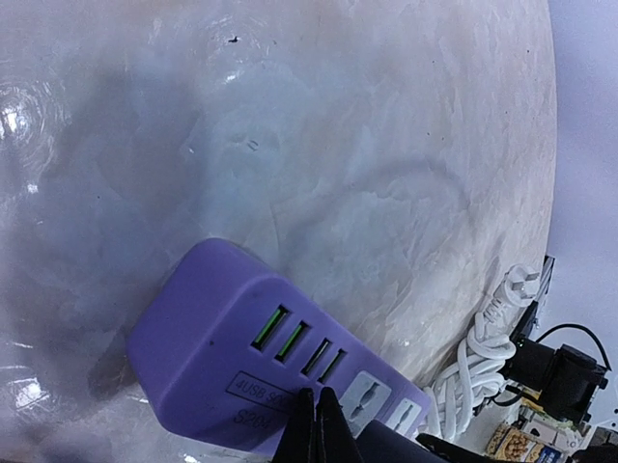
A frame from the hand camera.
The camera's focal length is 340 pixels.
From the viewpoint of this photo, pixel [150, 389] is 6.8cm away.
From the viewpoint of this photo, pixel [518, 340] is 39.2cm away.
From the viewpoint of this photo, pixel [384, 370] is 12.2cm away.
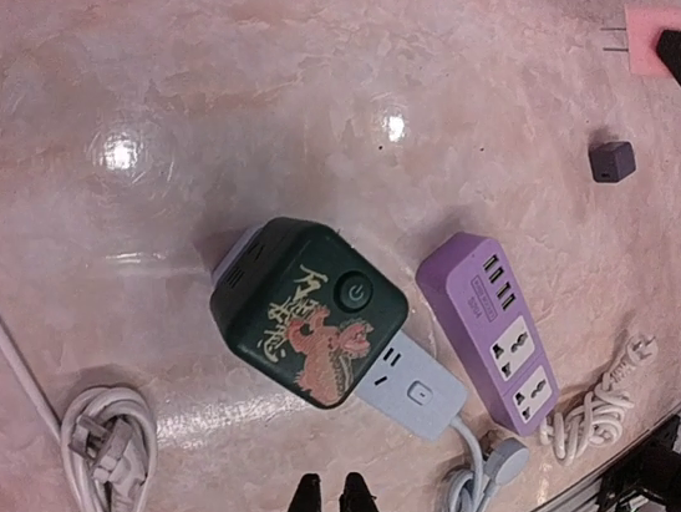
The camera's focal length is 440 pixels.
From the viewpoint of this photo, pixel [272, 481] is 25.0cm away.
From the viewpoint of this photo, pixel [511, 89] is 28.7cm away.
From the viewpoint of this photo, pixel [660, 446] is 43.6cm away.
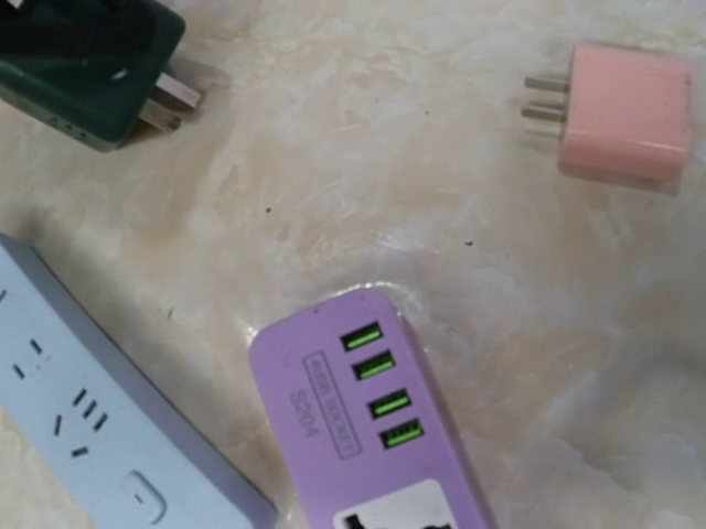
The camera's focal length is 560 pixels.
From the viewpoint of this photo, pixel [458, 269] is 19.8cm away.
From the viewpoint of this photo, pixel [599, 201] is 19.3cm away.
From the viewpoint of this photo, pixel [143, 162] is 23.5cm away.
